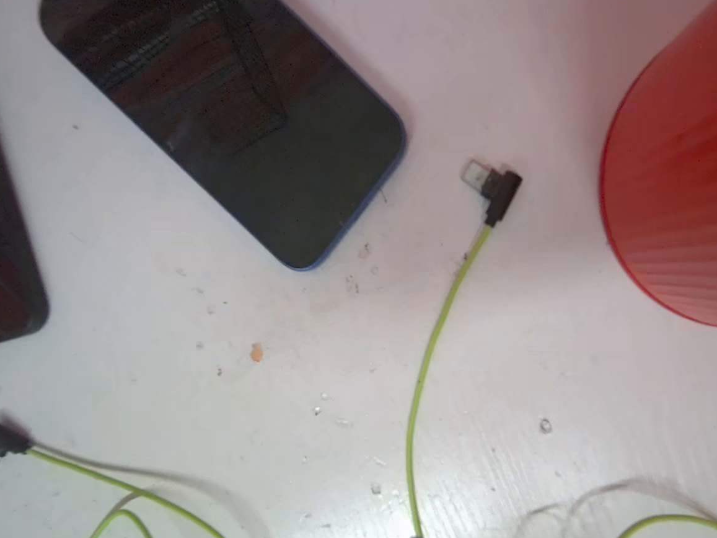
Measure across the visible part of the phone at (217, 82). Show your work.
Real span ≈ 7.4 cm
Opposite edges: (158, 145), (287, 8)
Span in the image = sqrt((287 - 158)^2 + (145 - 8)^2) = 188 px
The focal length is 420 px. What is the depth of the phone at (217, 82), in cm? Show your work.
Distance = focal length * real span / span in the image = 420 * 7.4 / 188 = 16.5 cm
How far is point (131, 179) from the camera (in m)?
0.184
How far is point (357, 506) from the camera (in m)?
0.189
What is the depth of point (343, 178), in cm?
17.0
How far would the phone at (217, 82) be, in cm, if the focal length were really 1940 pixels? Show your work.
Distance = focal length * real span / span in the image = 1940 * 7.4 / 188 = 76.4 cm
